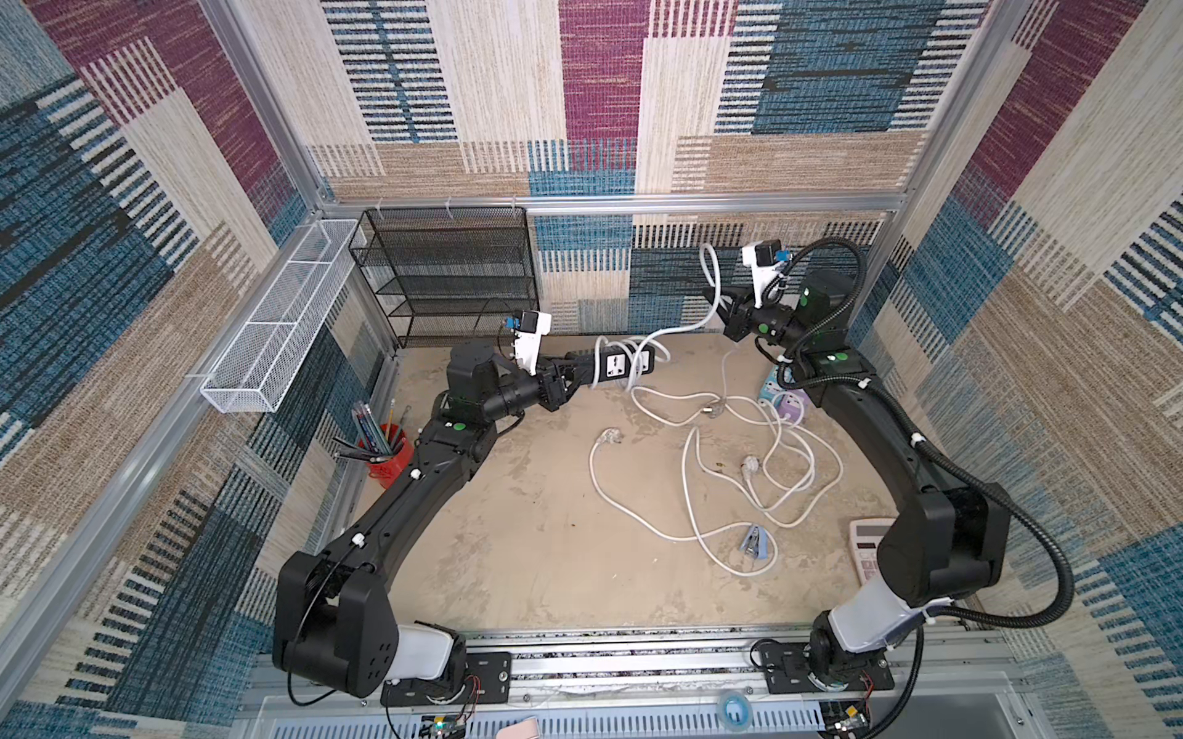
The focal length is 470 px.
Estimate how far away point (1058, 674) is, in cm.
69.2
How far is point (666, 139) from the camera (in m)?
0.88
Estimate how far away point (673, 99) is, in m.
0.82
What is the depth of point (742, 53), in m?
0.77
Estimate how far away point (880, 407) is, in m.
0.55
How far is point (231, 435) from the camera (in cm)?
72.8
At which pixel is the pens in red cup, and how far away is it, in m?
(375, 446), 0.919 m
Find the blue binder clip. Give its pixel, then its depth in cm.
(756, 542), 86.5 cm
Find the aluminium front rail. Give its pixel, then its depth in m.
(599, 683), 0.752 m
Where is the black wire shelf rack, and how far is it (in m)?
(421, 261), 1.083 m
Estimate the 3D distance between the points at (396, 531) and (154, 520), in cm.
39.0
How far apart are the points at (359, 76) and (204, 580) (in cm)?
82.1
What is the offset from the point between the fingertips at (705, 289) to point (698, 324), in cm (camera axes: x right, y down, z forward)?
-2.4, 6.7, -6.0
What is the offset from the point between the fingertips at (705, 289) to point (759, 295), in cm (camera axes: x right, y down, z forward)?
5.9, 2.7, -9.0
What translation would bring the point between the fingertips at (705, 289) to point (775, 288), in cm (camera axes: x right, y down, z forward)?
8.0, 1.9, -9.7
